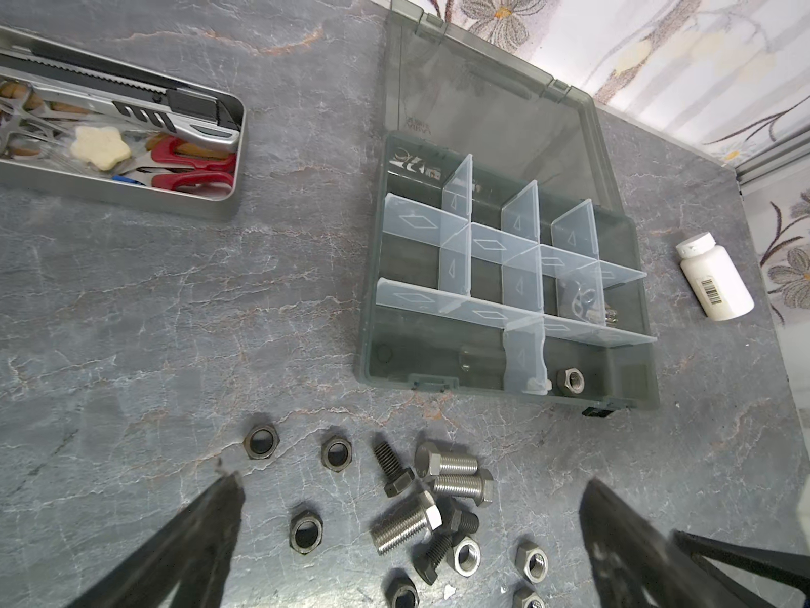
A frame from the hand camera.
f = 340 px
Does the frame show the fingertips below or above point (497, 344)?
Below
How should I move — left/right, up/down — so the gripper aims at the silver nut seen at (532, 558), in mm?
Right 107 mm, then down 227 mm
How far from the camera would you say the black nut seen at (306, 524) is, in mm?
231 mm
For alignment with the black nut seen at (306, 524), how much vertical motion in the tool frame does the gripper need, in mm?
Down 144 mm
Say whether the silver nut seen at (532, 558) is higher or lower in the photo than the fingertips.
Lower
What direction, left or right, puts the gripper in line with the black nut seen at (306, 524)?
Left
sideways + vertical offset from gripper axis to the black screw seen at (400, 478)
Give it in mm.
Left 5 mm, then down 131 mm
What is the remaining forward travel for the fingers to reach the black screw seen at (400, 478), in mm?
103 mm
